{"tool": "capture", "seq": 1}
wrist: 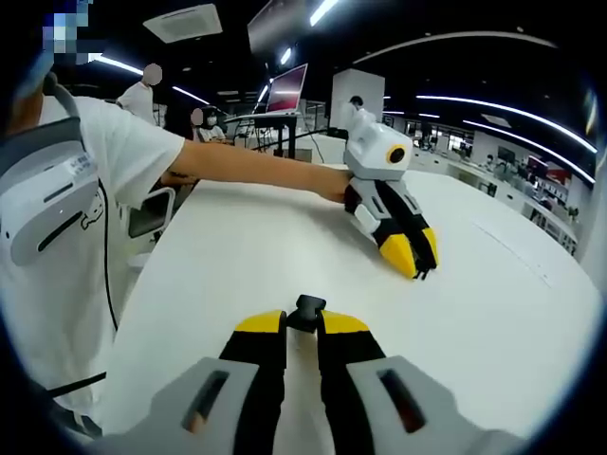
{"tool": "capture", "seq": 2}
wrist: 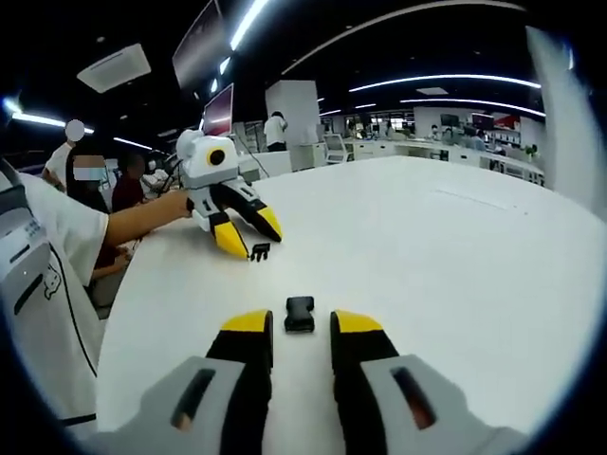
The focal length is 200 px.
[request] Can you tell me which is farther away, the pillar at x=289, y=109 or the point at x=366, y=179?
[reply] the pillar at x=289, y=109
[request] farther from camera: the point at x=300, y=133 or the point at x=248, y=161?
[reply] the point at x=300, y=133
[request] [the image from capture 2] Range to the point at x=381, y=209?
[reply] around 0.329 meters
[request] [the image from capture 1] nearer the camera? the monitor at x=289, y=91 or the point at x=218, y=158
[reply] the point at x=218, y=158
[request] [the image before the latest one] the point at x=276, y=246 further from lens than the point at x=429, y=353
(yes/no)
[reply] yes
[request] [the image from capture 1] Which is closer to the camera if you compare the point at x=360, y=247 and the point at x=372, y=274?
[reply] the point at x=372, y=274
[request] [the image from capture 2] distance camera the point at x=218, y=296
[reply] around 0.168 meters
